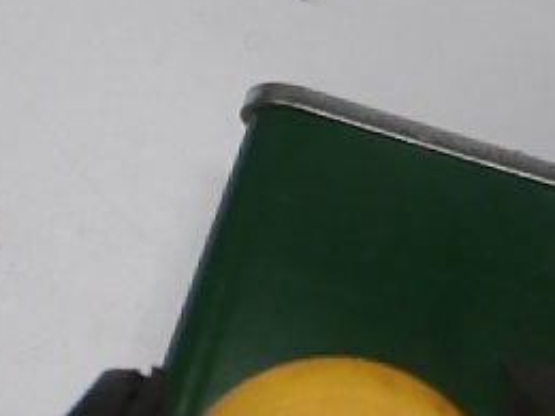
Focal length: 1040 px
Q: Estimate, in the real 3D scene, the distance from pixel (208, 301) to pixel (173, 41).
A: approx. 11.7 cm
Q: How far does pixel (340, 267) lie from the point of view of this shot?
A: approx. 20.7 cm
Q: How far is pixel (43, 338) from where the picture was taken?
A: approx. 27.2 cm
